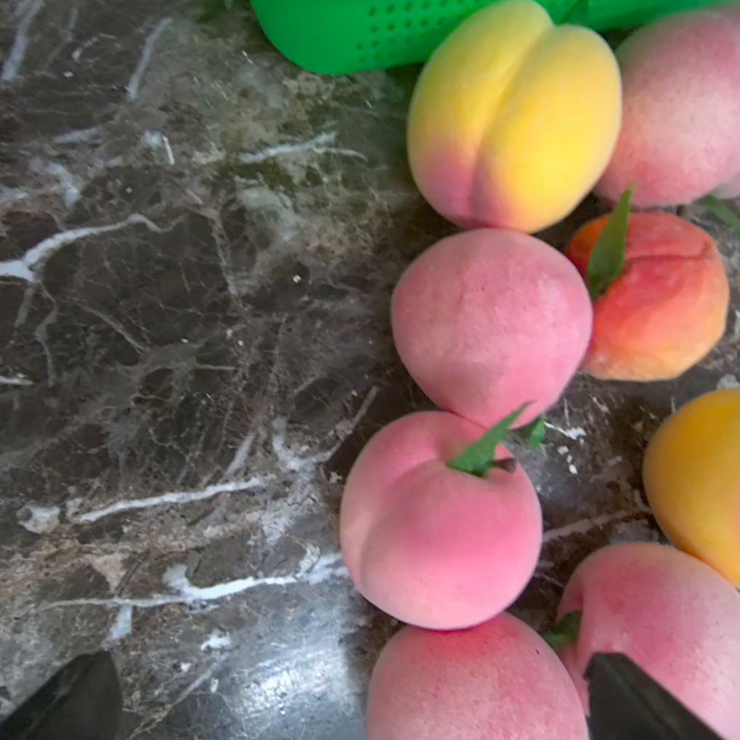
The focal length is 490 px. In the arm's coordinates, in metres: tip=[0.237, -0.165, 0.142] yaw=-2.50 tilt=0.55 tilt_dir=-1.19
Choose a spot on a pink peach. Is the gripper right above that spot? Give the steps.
Pink peach: pixel (476, 728)
Spot straight below the gripper: (305, 534)
Error right in the image ≈ 0.052 m
Error up in the image ≈ -0.049 m
Image right, in the arm's axes = (cos(yaw), sin(yaw)) = (cos(-2.50), sin(-2.50)) = (-0.801, -0.598)
Image up, in the arm's axes = (-sin(yaw), cos(yaw)) = (0.598, -0.801)
Move = error right × image right + error up × image up = 0.052 × (-0.801, -0.598) + (-0.049) × (0.598, -0.801) = (-0.071, 0.008) m
Goal = tip + move = (0.237, -0.165) + (-0.071, 0.008) = (0.166, -0.157) m
Length of the move = √((-0.071)² + 0.008²) = 0.071 m
Lined up (within 0.02 m)? 0.071 ≥ 0.02, so no
